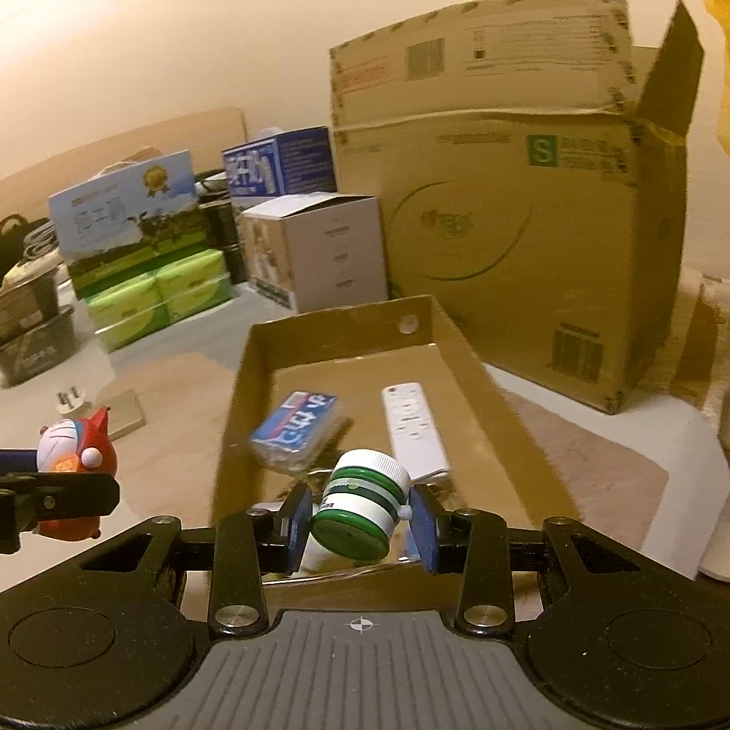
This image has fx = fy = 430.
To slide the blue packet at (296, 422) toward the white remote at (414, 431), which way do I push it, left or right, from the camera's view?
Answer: right
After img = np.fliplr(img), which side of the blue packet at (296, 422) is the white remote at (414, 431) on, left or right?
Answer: left
